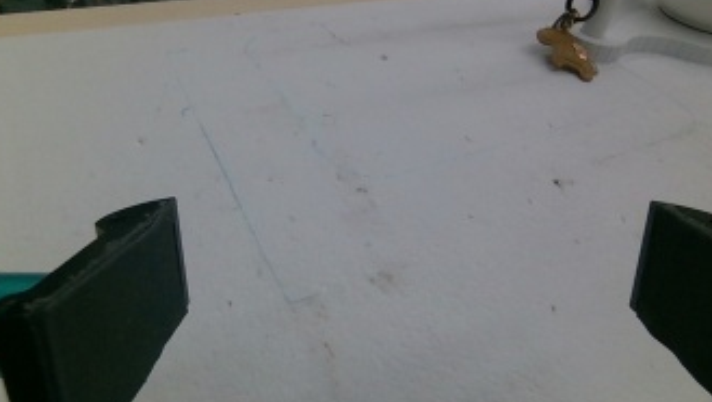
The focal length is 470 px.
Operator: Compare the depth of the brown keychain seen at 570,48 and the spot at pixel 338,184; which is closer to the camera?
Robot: In this photo, of the brown keychain seen at 570,48 and the spot at pixel 338,184, the one closer to the camera is the spot at pixel 338,184.
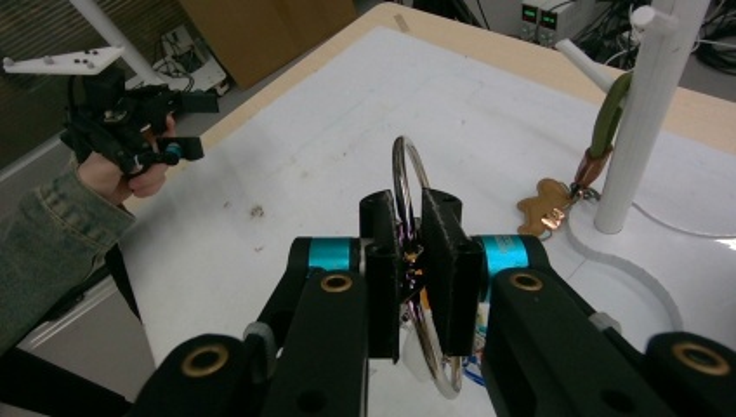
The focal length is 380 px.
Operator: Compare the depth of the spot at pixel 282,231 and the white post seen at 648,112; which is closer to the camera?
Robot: In this photo, of the spot at pixel 282,231 and the white post seen at 648,112, the one closer to the camera is the white post seen at 648,112.
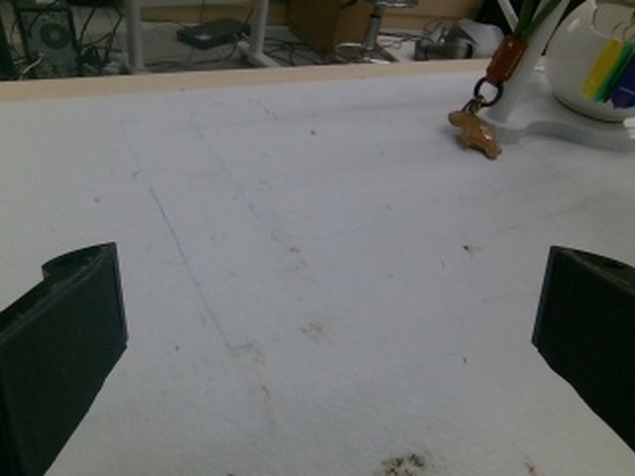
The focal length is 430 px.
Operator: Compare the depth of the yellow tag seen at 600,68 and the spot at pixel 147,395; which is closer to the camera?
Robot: In this photo, of the yellow tag seen at 600,68 and the spot at pixel 147,395, the one closer to the camera is the spot at pixel 147,395.
